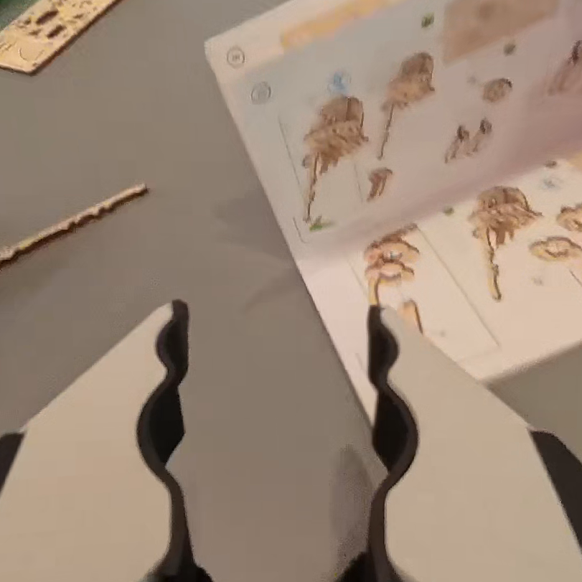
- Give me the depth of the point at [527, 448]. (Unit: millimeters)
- The point at [527, 448] is at a depth of 87 millimeters.
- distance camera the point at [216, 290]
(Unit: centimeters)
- The distance between the lens and the point at [216, 290] is 25.8 centimeters.
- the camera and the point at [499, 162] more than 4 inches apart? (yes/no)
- Yes
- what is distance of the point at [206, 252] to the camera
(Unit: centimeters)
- The point at [206, 252] has a depth from the camera of 27.6 centimeters.
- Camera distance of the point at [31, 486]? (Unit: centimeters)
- The point at [31, 486] is at a depth of 7.9 centimeters.
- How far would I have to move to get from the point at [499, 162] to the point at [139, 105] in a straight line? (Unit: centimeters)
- The straight-line distance between the point at [499, 162] and the point at [139, 105] is 23.2 centimeters.
